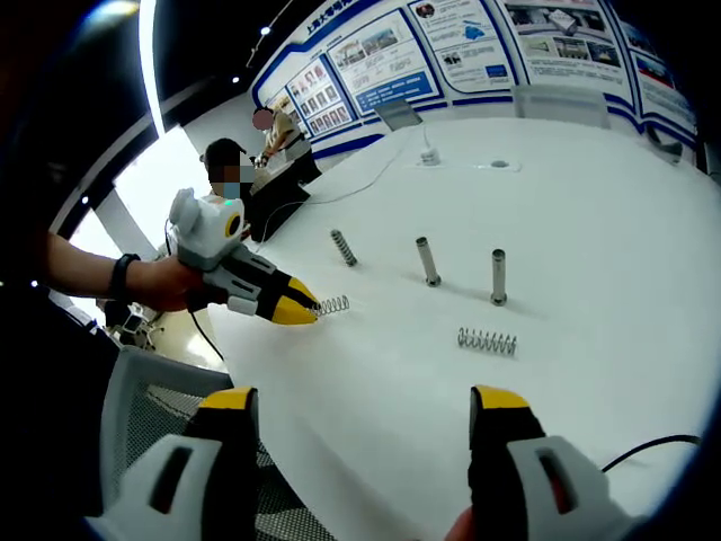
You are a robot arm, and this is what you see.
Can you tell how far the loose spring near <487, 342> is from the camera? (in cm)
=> 17.5 cm
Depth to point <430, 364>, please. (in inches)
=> 7.4 in
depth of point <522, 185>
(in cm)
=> 31.1 cm
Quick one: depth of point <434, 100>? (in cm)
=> 173.7 cm
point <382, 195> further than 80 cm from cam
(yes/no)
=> No
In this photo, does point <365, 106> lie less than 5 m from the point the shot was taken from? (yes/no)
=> Yes
